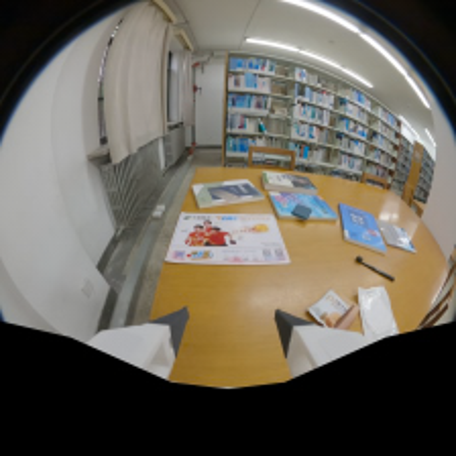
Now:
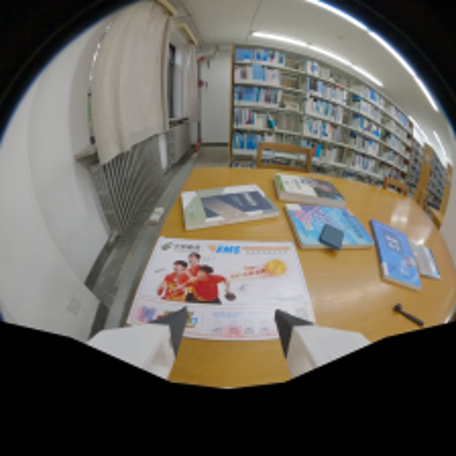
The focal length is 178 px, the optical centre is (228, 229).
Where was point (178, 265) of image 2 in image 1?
[197, 227]
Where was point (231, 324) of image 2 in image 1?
[234, 256]
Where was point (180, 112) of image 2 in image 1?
[176, 117]
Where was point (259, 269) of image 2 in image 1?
[250, 228]
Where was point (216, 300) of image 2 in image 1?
[224, 244]
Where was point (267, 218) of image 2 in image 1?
[255, 201]
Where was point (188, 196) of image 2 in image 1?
[197, 187]
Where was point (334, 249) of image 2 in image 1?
[304, 219]
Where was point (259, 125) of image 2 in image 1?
[250, 129]
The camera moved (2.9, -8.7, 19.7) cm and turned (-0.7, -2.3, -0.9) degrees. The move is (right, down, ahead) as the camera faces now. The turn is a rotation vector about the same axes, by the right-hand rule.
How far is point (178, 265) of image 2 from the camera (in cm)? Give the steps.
Match in image 1: (197, 227)
Lens distortion: small
Corrected for the turn = (197, 227) rotated by (0.7, 2.3, 0.9) degrees = (204, 224)
Disparity in y = 224 - 265 = -41 px
Pixels from centre = 224 - 229 = -5 px
Depth = (focal length * move down - pixels from centre * move ahead) / disparity = (178 * (-8.7) - (-5) * 19.7) / (-41) = (-1548.6 - (-98.5)) / (-41) = -1450.1 / (-41) = 35.4 cm
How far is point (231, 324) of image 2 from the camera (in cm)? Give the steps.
Match in image 1: (234, 256)
Lens distortion: too large to triangulate
Depth ~ 25.3 cm
